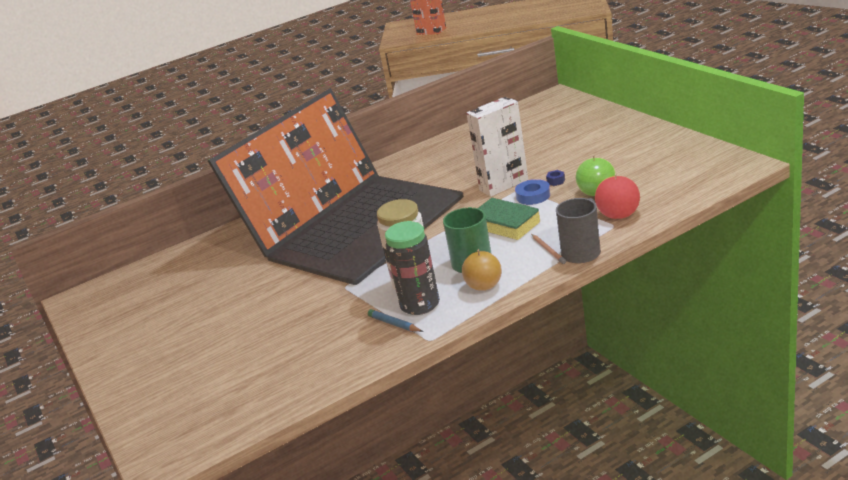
As the crow flies, the sponge at pixel x=509, y=218 to the laptop at pixel x=317, y=192 is 0.4 m.
Of the mug at pixel x=465, y=237 and the laptop at pixel x=317, y=192, the camera is farther from the laptop.
Of the nut at pixel x=555, y=177 and the spot at pixel x=618, y=411, the one sitting further away is the spot at pixel x=618, y=411.
Taking depth into account, the nut at pixel x=555, y=177 and the mug at pixel x=465, y=237 are 0.3 m apart.
